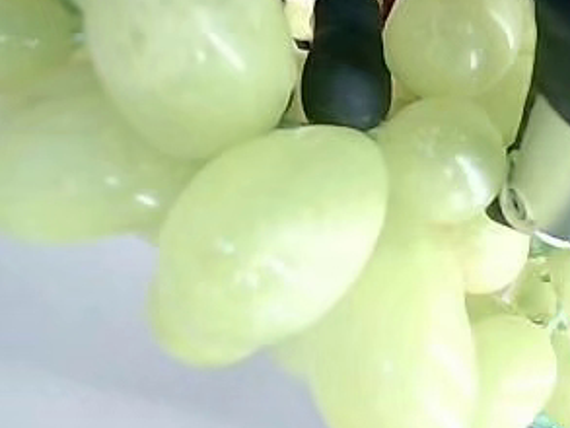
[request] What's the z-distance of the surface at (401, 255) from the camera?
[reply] 9.4 centimeters
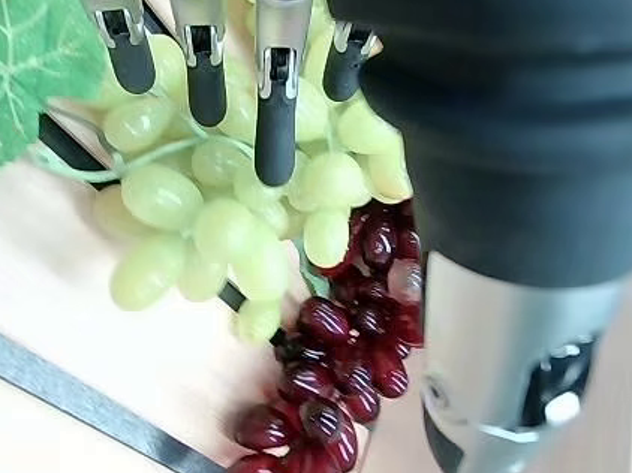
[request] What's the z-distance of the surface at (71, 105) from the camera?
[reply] 16.9 centimeters
